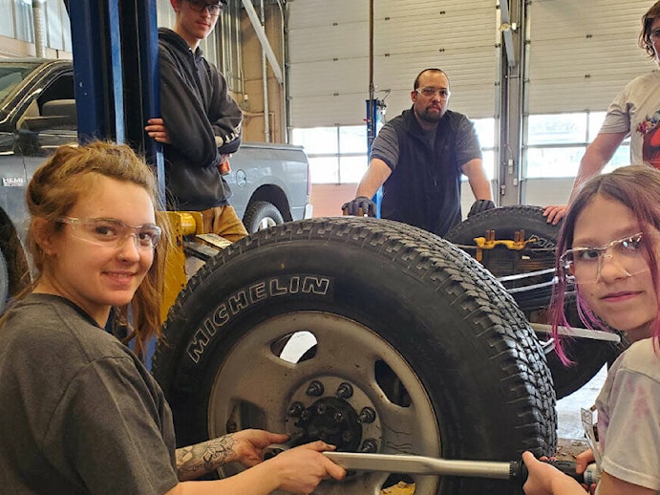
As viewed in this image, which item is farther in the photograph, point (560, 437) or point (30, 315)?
point (560, 437)

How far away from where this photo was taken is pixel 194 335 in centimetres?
153

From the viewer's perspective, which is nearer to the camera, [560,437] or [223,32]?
[560,437]

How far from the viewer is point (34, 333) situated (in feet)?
3.16

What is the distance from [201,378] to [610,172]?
3.49 feet

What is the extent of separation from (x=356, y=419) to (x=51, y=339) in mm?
735

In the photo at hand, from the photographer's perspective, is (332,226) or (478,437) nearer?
(478,437)

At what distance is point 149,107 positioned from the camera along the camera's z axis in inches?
93.9

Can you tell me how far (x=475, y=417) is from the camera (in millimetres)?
1226

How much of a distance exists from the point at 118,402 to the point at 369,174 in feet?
8.53

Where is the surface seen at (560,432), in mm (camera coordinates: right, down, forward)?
(1096, 881, 2818)

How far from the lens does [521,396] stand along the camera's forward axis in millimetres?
1210

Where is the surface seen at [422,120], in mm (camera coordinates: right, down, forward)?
(540, -734, 3524)

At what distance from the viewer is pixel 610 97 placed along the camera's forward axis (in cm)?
1068

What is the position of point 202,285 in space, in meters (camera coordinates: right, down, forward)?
(-0.31, 0.09, 1.54)

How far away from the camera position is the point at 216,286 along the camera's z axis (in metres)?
1.51

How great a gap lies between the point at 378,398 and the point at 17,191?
12.0ft

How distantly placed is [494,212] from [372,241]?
180 cm

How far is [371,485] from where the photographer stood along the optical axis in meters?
1.43

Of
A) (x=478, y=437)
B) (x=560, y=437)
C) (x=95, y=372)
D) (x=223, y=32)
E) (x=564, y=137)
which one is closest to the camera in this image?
(x=95, y=372)

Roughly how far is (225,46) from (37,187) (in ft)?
42.0

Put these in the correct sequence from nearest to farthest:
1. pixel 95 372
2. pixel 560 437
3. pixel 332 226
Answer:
pixel 95 372
pixel 332 226
pixel 560 437

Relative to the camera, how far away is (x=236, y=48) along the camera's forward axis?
13415mm
